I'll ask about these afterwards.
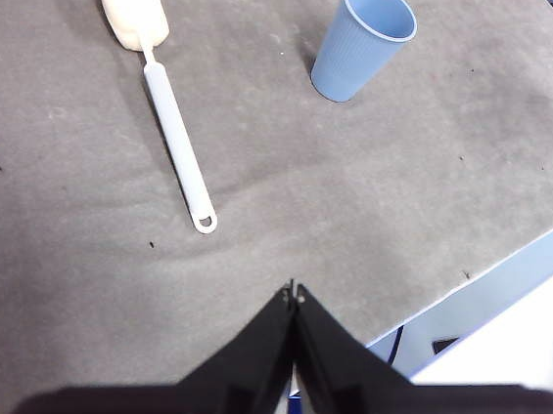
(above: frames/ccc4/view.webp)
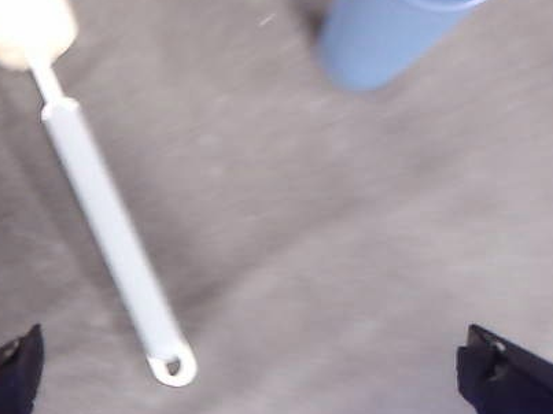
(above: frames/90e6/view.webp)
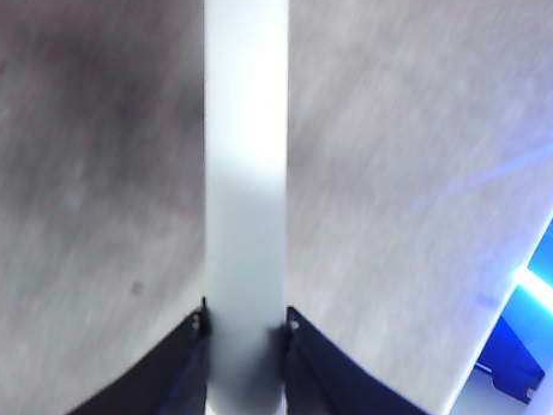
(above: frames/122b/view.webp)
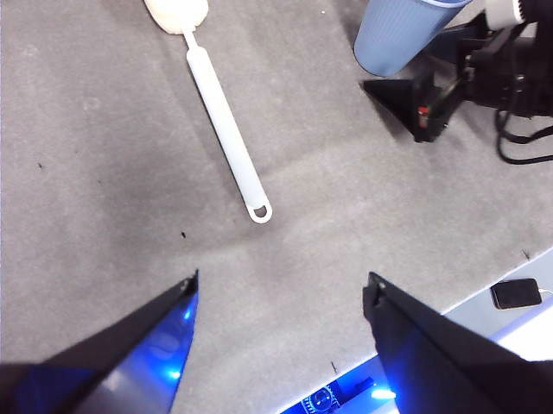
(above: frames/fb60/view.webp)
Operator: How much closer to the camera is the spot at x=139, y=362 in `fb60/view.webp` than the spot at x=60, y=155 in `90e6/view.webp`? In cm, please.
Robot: 25.8 cm
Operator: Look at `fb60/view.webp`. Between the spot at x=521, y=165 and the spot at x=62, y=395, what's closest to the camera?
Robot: the spot at x=62, y=395
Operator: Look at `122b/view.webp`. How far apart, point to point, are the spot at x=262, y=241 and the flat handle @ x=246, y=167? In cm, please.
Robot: 1.6 cm
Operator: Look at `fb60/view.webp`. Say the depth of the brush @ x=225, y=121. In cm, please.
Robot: 33.5 cm
